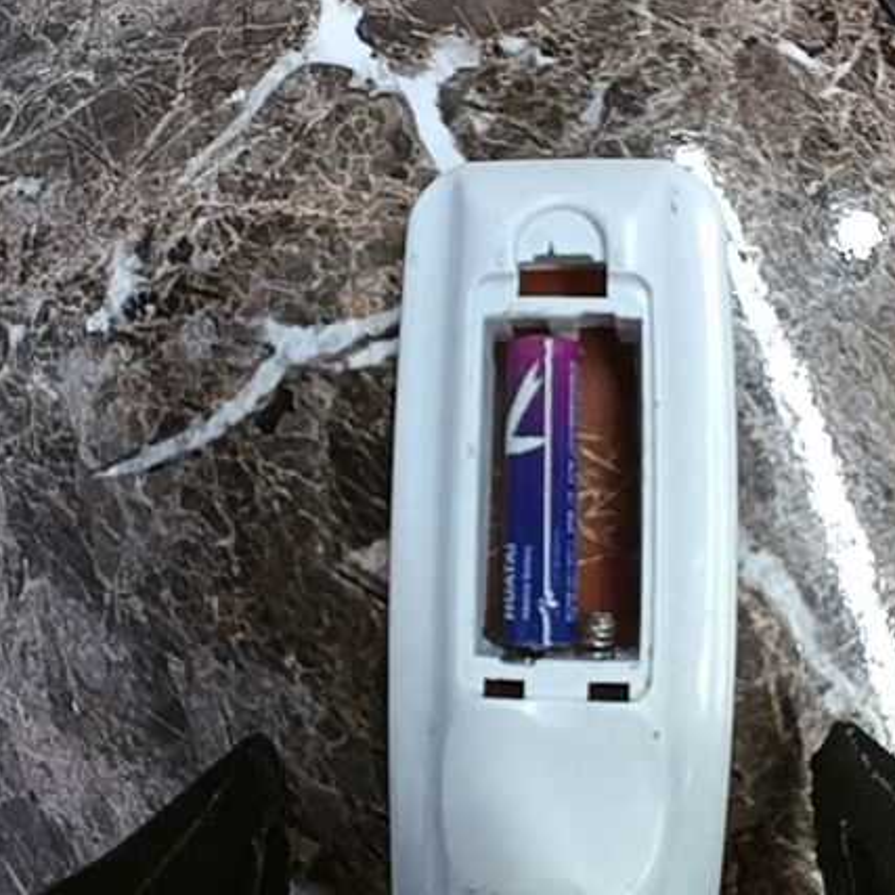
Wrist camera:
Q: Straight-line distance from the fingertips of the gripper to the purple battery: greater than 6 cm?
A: No
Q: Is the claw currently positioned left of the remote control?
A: No
